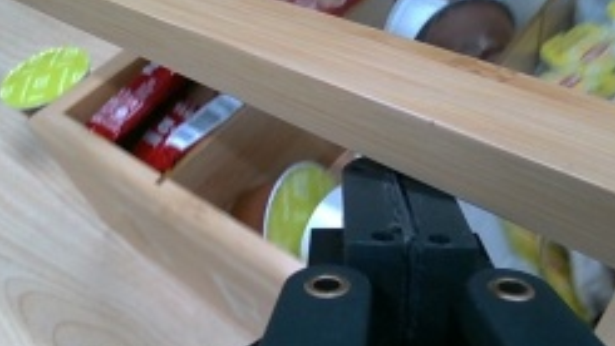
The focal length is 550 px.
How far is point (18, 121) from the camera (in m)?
0.35
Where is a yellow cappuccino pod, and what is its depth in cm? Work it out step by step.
Position in the image: (46, 76)
Endpoints: (1, 99), (89, 55)
Apparent size = √((89 - 1)² + (99 - 55)²) = 98 px
Real size ≈ 5.3 cm
Depth = focal length · real size / apparent size = 550 · 5.3 / 98 = 29.7 cm
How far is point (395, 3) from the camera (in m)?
0.25
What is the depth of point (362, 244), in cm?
8.1
